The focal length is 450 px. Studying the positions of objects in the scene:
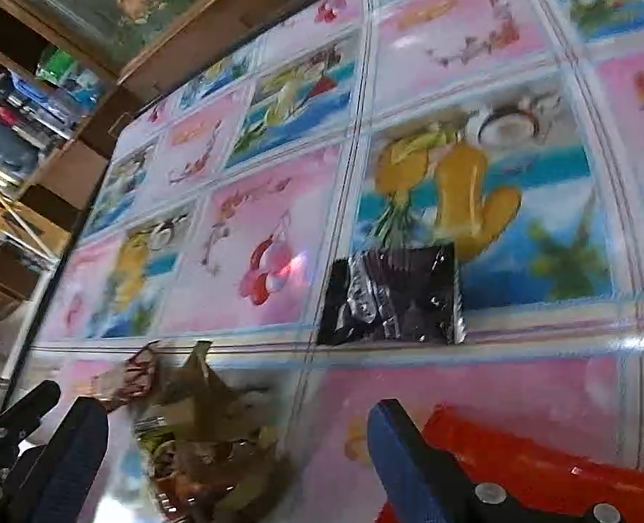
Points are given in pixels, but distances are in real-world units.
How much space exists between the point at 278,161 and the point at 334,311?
16.2 cm

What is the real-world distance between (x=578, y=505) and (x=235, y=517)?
137 millimetres

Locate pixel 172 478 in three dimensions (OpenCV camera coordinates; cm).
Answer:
(-6.3, 9.6, 17.1)

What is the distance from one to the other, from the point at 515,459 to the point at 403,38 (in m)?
0.29

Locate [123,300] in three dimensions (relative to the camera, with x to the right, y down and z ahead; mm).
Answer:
(-173, 34, 361)

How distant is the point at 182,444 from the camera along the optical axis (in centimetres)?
17.8

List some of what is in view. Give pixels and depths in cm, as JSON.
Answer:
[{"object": "brown snack bag", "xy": [208, 463], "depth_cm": 17.1}, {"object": "red packet", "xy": [576, 485], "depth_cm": 10.4}, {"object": "black packet", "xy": [396, 297], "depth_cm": 17.5}]

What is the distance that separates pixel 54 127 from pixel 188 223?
1.37 m

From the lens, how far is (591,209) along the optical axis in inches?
6.25

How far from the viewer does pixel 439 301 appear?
0.557ft

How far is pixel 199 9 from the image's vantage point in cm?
108.5

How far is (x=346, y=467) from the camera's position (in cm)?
16.6

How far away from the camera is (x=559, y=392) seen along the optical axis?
134mm

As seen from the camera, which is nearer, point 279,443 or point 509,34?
point 279,443

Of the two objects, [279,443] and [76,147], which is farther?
[76,147]

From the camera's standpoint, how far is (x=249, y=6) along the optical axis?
108.0cm

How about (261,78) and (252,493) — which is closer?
(252,493)

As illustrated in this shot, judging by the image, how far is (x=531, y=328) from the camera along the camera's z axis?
0.15m
